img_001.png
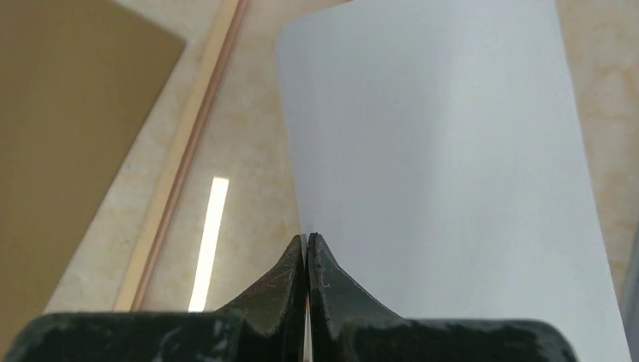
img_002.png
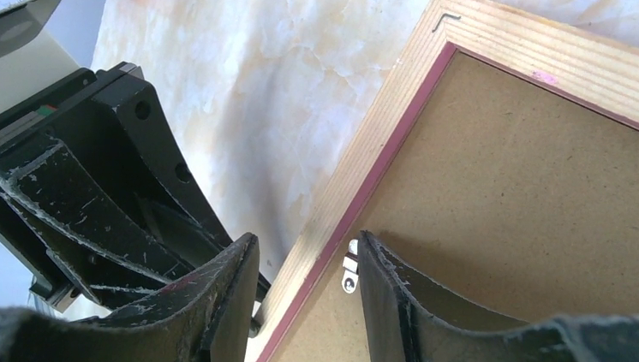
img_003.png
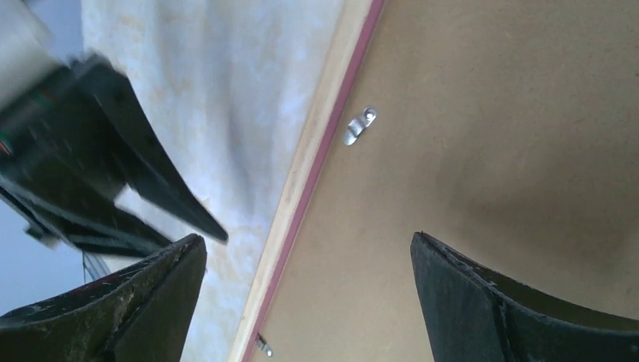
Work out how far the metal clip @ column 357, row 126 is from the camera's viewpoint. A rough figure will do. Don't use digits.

twenty centimetres

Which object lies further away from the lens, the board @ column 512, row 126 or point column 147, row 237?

point column 147, row 237

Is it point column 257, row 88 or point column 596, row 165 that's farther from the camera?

point column 257, row 88

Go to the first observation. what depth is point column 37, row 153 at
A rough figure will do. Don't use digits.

thirty-eight centimetres

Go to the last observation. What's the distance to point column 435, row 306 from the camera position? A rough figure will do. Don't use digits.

twelve centimetres

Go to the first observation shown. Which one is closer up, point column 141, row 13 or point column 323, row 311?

point column 323, row 311

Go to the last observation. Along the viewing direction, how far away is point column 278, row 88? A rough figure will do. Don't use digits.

twenty-four centimetres

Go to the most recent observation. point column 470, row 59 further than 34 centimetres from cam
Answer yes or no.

no

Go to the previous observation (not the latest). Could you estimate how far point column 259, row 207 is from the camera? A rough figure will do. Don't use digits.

twenty-two centimetres

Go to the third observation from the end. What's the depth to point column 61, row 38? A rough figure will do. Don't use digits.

thirty-eight centimetres

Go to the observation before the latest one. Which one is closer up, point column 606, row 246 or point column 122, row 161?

point column 606, row 246

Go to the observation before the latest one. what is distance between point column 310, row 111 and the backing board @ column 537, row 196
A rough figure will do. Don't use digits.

twelve centimetres

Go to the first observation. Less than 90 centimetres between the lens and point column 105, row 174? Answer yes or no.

yes

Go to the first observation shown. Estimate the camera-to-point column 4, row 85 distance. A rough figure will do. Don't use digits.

thirty-eight centimetres

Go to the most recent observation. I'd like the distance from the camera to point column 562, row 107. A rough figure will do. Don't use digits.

thirteen centimetres

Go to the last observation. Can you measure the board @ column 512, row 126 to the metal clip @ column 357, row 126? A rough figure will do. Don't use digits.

eight centimetres

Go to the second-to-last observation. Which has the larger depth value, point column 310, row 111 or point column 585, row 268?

point column 310, row 111

